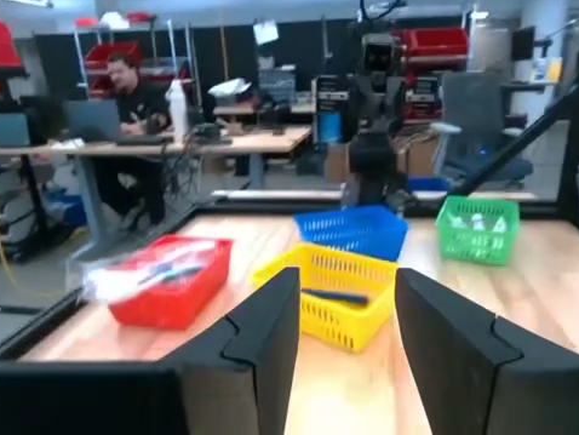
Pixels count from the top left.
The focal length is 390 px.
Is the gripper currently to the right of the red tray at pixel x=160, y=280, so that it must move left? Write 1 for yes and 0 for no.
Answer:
1
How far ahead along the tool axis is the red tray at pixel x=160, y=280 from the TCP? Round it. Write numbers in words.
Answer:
Thirty centimetres
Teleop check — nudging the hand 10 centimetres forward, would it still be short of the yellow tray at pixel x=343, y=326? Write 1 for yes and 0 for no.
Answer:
1
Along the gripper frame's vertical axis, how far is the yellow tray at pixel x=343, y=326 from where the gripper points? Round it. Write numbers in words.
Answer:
Seventeen centimetres down
